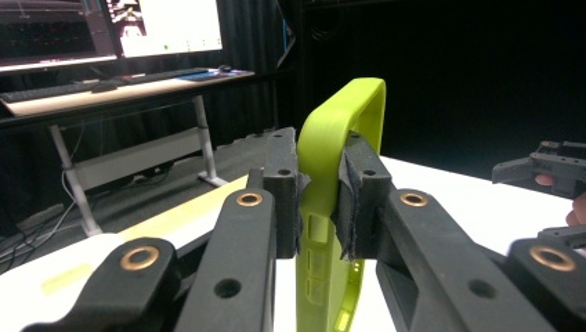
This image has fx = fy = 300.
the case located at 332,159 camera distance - 100 millimeters
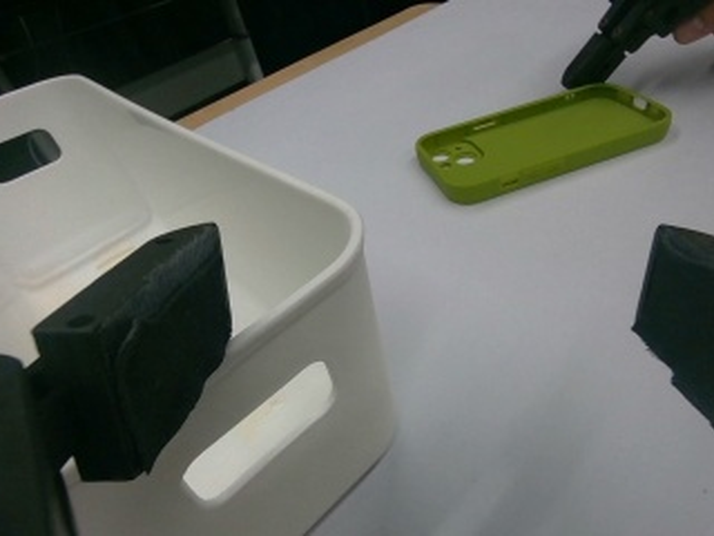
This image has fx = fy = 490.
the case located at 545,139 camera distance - 310 millimeters
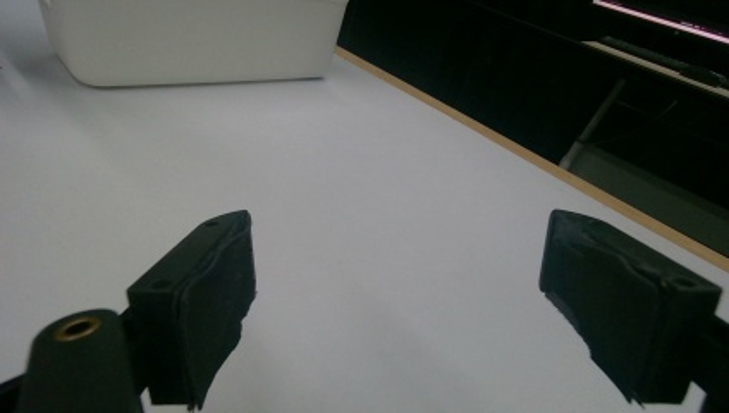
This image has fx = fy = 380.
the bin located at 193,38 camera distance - 326 millimeters
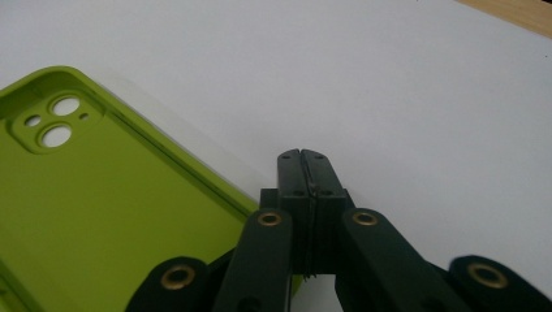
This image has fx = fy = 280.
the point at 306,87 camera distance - 156 millimeters
